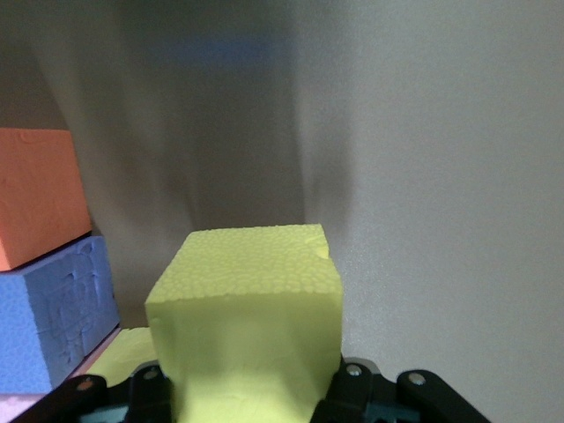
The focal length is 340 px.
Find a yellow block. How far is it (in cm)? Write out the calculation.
Pixel: (243, 308)
Edges: (152, 331), (340, 321)
Span in the image = √((340 − 152)² + (331 − 321)²) = 188 px
True span ≈ 5.7 cm
Distance from the camera = focal length × true span ÷ span in the image = 340 × 5.7 ÷ 188 = 10.3 cm
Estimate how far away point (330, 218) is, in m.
0.20
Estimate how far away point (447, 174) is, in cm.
19.1
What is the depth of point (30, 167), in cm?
15.9
